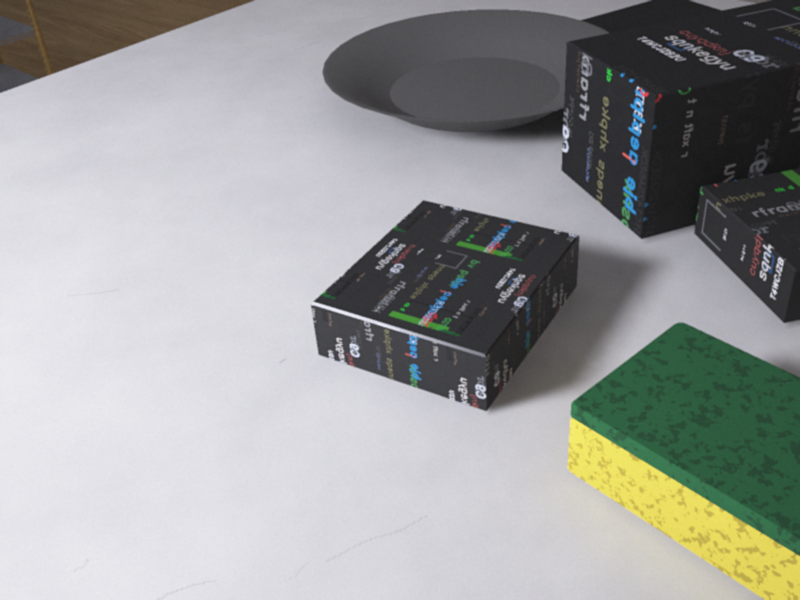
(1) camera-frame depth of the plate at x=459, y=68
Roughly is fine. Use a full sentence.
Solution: From where the picture was taken, the plate at x=459, y=68 is about 60 centimetres away.
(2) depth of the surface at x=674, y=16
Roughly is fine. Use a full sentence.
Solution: From where the picture was taken, the surface at x=674, y=16 is about 67 centimetres away.
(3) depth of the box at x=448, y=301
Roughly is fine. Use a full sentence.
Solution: From where the picture was taken, the box at x=448, y=301 is about 34 centimetres away.
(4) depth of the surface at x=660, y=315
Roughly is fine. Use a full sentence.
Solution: From where the picture was taken, the surface at x=660, y=315 is about 37 centimetres away.
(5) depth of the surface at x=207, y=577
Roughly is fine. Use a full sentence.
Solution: From where the picture was taken, the surface at x=207, y=577 is about 28 centimetres away.
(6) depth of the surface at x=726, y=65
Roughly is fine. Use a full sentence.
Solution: From where the picture was taken, the surface at x=726, y=65 is about 40 centimetres away.
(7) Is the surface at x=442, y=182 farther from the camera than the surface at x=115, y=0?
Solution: no
